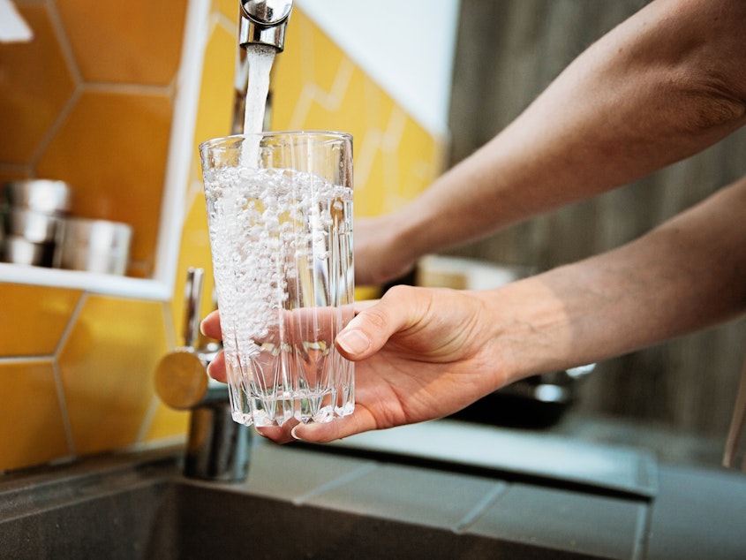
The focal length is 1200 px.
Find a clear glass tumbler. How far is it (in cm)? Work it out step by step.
Location: (282, 269)
Edge pixels: (276, 134), (290, 418)
Size in the image = sqrt((290 - 276)^2 + (418 - 134)^2) = 284 px
Real size: about 14.8 cm
Depth = focal length * real size / size in the image = 1200 * 14.8 / 284 = 62.5 cm
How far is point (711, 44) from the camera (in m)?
0.689
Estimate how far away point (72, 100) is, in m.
0.884
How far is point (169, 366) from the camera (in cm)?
80.3
